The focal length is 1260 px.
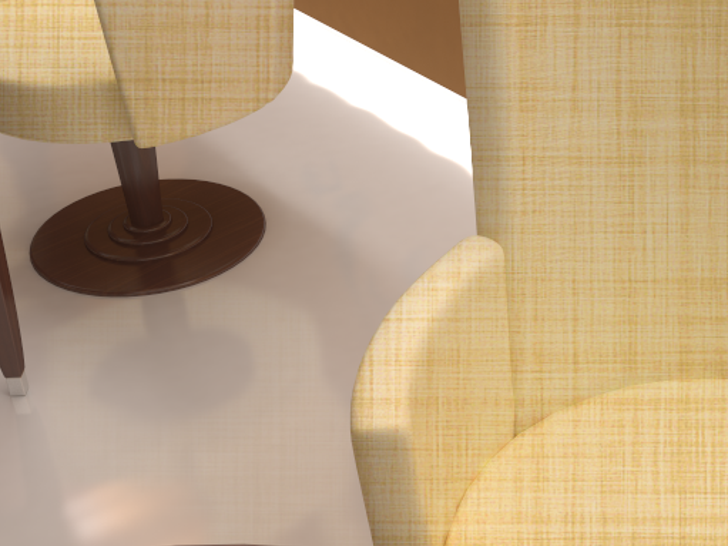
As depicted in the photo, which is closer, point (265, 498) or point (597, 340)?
point (597, 340)

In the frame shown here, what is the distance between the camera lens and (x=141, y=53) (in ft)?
7.04

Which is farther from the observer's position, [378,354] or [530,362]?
[530,362]

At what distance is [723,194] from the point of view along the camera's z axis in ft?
4.25

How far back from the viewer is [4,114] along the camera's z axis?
2300mm

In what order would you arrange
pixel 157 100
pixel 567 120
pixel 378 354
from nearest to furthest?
pixel 378 354
pixel 567 120
pixel 157 100

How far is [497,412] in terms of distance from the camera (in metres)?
1.30

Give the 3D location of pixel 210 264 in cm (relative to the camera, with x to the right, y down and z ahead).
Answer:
(-30, -2, 257)

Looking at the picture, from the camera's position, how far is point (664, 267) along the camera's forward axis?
4.38 ft

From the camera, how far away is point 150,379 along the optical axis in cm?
226

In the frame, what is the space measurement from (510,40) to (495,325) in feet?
0.94

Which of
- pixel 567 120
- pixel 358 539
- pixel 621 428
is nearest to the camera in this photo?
pixel 567 120

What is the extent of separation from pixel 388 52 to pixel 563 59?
79.1 inches

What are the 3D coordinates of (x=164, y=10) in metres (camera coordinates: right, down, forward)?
(-0.32, -0.43, 2.12)

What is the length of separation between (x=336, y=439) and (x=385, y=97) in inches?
53.8

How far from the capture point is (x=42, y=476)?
6.76 ft

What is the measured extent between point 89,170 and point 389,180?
0.70 m

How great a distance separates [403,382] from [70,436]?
1.20 metres

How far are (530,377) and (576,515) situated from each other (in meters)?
0.17

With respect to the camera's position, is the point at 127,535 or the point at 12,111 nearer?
the point at 127,535

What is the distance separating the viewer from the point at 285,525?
6.29 feet

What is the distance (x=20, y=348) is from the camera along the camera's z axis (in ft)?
7.28

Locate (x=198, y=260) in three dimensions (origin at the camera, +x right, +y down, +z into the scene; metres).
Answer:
(-0.33, -0.03, 2.58)
